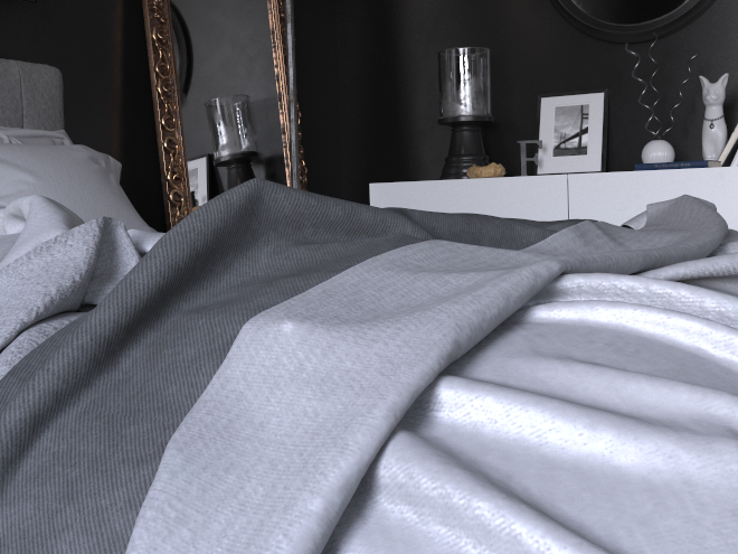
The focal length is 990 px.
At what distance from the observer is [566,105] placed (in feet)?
15.2

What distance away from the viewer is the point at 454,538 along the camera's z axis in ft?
2.32

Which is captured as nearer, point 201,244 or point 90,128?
point 201,244

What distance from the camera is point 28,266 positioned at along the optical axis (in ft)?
4.19

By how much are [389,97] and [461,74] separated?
0.62 m

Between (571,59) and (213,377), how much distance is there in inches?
159

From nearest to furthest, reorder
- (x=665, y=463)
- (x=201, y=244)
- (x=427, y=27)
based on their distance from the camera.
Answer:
(x=665, y=463) < (x=201, y=244) < (x=427, y=27)

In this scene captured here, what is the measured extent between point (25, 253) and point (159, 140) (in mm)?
2622

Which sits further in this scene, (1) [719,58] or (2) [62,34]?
(1) [719,58]

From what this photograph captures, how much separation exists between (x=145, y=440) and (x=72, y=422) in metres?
0.10

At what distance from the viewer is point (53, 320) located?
4.05 feet

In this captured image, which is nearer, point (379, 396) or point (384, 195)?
point (379, 396)

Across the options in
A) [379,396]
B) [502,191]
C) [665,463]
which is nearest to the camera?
[665,463]

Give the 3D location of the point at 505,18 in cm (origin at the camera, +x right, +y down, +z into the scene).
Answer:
(67, -125, 477)

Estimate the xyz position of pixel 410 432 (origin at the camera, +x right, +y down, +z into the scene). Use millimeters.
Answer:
(33, 122, 786)

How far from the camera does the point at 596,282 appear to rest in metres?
1.04

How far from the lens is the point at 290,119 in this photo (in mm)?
3682

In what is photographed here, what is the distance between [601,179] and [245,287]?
121 inches

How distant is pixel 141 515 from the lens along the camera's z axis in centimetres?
75

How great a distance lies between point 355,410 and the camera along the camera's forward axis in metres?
0.79

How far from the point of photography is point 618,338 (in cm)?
92

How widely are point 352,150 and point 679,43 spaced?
175 cm

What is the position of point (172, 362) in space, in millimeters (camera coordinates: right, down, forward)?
(-190, 82, 964)
